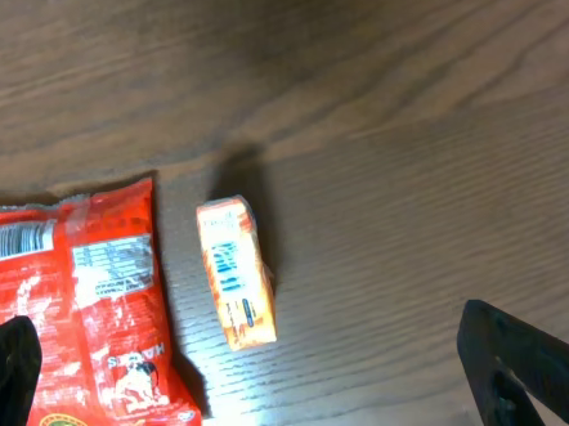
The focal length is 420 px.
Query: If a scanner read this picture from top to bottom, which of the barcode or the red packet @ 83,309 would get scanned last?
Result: the red packet
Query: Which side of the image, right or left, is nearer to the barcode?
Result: left
